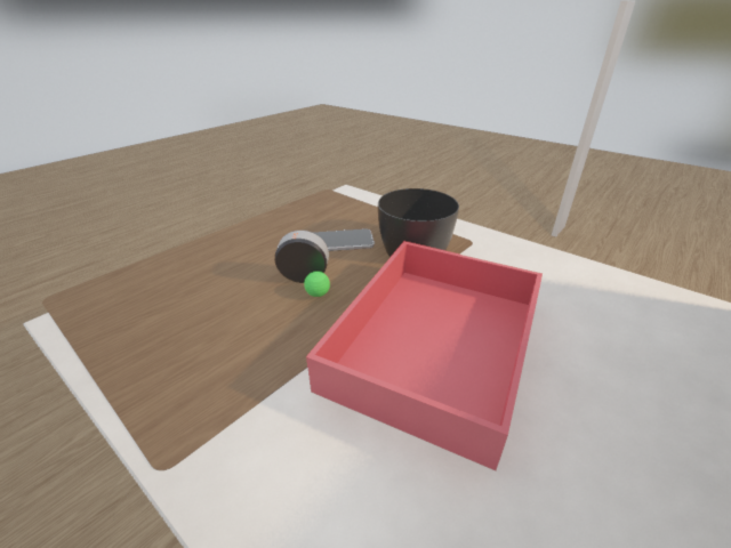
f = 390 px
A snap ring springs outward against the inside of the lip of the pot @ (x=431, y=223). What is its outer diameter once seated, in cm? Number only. 14.0
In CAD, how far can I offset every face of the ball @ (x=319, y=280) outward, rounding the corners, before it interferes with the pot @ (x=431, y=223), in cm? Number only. 13.4
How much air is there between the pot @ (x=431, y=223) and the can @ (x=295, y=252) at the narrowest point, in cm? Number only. 10.6
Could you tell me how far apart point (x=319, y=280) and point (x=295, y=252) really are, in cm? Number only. 6.1
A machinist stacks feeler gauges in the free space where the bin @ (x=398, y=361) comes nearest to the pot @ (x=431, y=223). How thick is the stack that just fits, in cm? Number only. 0.9
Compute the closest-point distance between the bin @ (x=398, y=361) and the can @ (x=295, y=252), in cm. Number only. 9.7
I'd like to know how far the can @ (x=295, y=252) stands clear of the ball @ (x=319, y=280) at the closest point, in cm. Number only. 0.7
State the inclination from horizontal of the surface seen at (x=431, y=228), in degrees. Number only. 88
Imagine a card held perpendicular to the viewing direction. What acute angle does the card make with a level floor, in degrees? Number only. 56
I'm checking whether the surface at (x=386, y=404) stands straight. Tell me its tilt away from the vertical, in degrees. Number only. 0
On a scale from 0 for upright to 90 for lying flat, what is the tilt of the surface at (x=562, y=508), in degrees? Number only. 90
